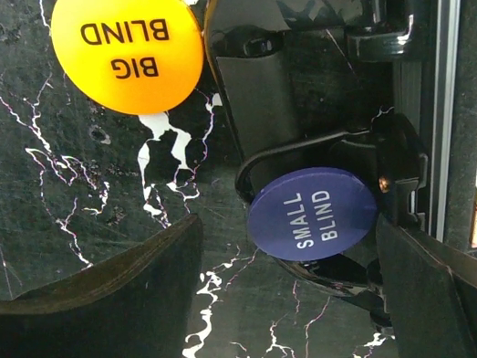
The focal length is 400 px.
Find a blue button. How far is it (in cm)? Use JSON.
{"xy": [313, 210], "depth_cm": 14.2}
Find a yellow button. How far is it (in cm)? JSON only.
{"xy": [125, 26], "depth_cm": 12.7}
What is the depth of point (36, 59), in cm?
13.5
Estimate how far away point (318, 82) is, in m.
0.147
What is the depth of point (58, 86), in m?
0.141
